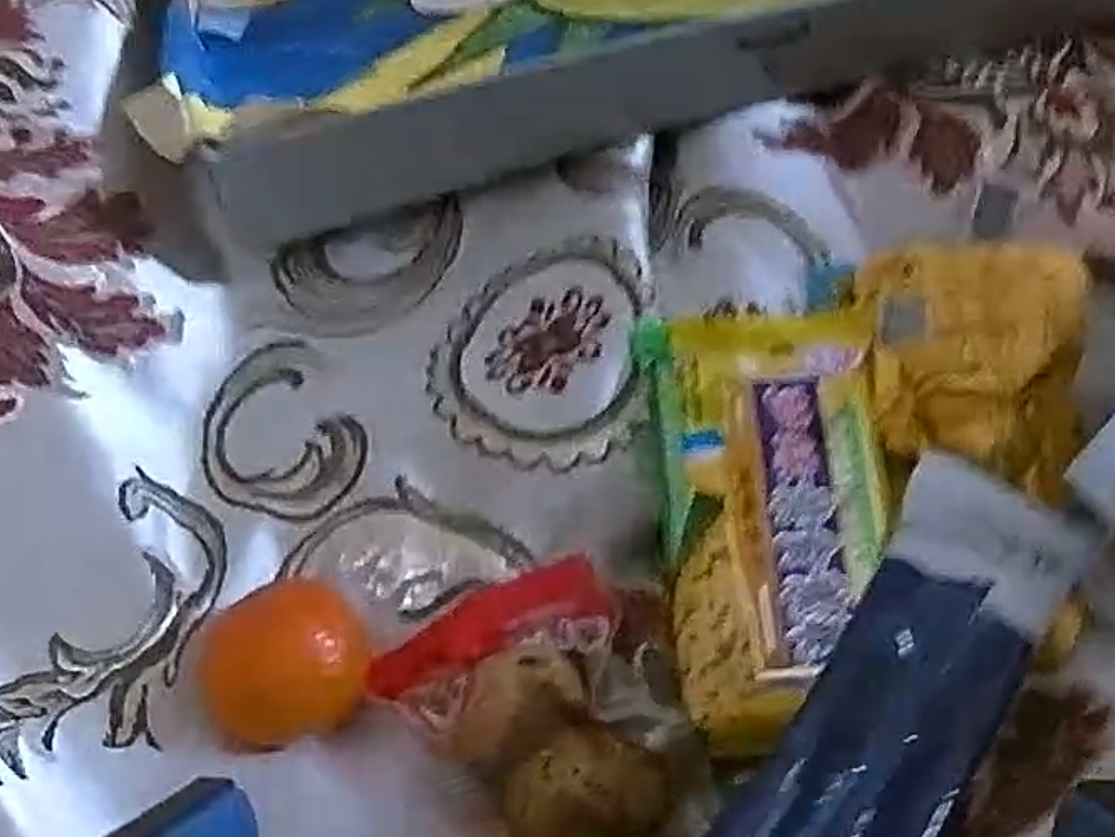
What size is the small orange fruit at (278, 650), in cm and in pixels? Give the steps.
True span: about 3.3 cm
Edges: (260, 589), (304, 737)
Span in pixels = sqrt((304 - 260)^2 + (737 - 589)^2) = 154 px
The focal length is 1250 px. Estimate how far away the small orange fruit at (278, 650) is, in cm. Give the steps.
Depth = focal length * true span / span in pixels = 1250 * 3.3 / 154 = 26.8 cm
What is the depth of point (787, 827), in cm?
21.2
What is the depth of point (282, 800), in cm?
24.5
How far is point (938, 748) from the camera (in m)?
0.23
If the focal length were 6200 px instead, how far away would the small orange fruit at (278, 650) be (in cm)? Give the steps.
Depth = focal length * true span / span in pixels = 6200 * 3.3 / 154 = 132.9 cm
